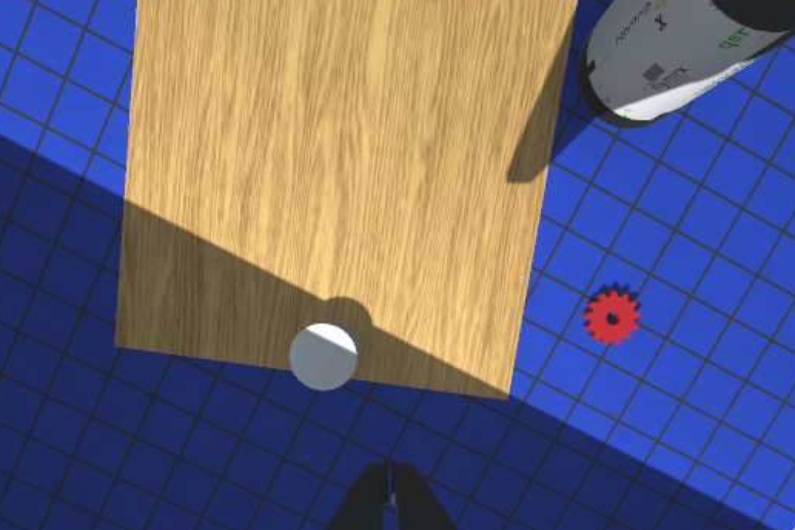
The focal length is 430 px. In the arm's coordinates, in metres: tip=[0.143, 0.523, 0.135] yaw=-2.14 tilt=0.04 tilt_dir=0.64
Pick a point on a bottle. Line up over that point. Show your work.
Bottle: at (704, 28)
Spot straight below the gripper: (396, 371)
Error right in the picture ≈ 0.126 m
Error up in the picture ≈ 0.159 m
Picture right, in the arm's axes = (cos(yaw), sin(yaw)) = (cos(-2.14), sin(-2.14)) = (-0.539, -0.842)
Picture up, in the arm's axes = (-sin(yaw), cos(yaw)) = (0.842, -0.539)
Move = error right · picture right + error up · picture up = 0.126 · (-0.539, -0.842) + 0.159 · (0.842, -0.539) = (0.066, -0.192) m
Goal = tip + move = (0.143, 0.523) + (0.066, -0.192) = (0.209, 0.331) m
Length of the move = √(0.066² + (-0.192)²) = 0.203 m
Lined up already (within 0.02 m)? 0.203 ≥ 0.02, so no
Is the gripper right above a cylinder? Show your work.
Cylinder: at (324, 355)
Spot straight below the gripper: (396, 371)
Error right in the picture ≈ -0.044 m
Error up in the picture ≈ 0.015 m
Picture right, in the arm's axes = (cos(yaw), sin(yaw)) = (cos(-2.14), sin(-2.14)) = (-0.539, -0.842)
Picture up, in the arm's axes = (-sin(yaw), cos(yaw)) = (0.842, -0.539)
Move = error right · picture right + error up · picture up = -0.044 · (-0.539, -0.842) + 0.015 · (0.842, -0.539) = (0.036, 0.029) m
Goal = tip + move = (0.143, 0.523) + (0.036, 0.029) = (0.179, 0.552) m
Length of the move = √(0.036² + 0.029²) = 0.046 m
Lined up (within 0.02 m)? 0.046 ≥ 0.02, so no
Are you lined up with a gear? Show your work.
Gear: at (620, 319)
Spot straight below the gripper: (396, 371)
Error right in the picture ≈ 0.143 m
Error up in the picture ≈ 0.034 m
Picture right, in the arm's axes = (cos(yaw), sin(yaw)) = (cos(-2.14), sin(-2.14)) = (-0.539, -0.842)
Picture up, in the arm's axes = (-sin(yaw), cos(yaw)) = (0.842, -0.539)
Move = error right · picture right + error up · picture up = 0.143 · (-0.539, -0.842) + 0.034 · (0.842, -0.539) = (-0.048, -0.139) m
Goal = tip + move = (0.143, 0.523) + (-0.048, -0.139) = (0.095, 0.384) m
Length of the move = √((-0.048)² + (-0.139)²) = 0.147 m
Lined up (within 0.02 m)? 0.147 ≥ 0.02, so no
